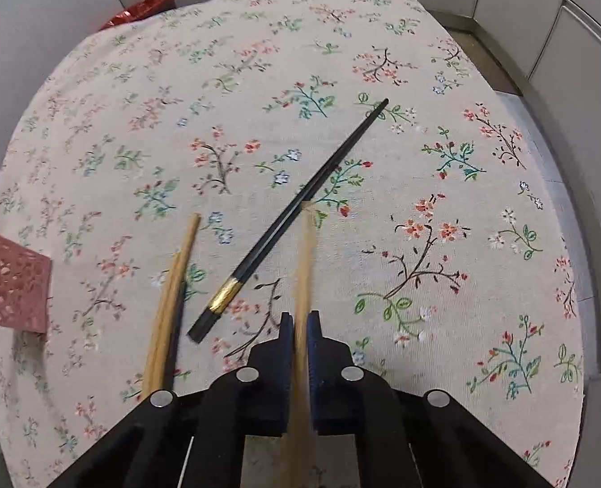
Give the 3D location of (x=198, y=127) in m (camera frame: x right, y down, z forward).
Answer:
(-0.077, -0.088, 0.184)

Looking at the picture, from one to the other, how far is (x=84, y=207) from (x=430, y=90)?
294 millimetres

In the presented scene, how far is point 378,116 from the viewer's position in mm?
167

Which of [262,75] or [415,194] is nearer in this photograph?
[415,194]

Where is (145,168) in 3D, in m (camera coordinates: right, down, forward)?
(-0.117, -0.058, 0.179)

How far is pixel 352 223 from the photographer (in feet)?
0.47

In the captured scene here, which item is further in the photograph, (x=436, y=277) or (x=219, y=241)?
(x=219, y=241)

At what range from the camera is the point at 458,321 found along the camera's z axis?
11.9 centimetres

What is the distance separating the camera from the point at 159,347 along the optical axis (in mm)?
129

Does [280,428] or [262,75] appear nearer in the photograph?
[280,428]

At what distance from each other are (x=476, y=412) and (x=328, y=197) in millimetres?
143

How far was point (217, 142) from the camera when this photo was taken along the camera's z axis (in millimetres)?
176

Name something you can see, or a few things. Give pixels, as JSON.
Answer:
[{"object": "gold band", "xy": [224, 296]}]

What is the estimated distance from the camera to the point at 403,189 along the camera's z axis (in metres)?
0.15

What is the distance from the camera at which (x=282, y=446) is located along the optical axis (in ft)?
0.36

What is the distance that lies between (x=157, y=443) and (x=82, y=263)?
17.8cm

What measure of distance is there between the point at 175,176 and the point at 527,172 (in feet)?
0.81

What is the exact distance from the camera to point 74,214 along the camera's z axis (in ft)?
0.59
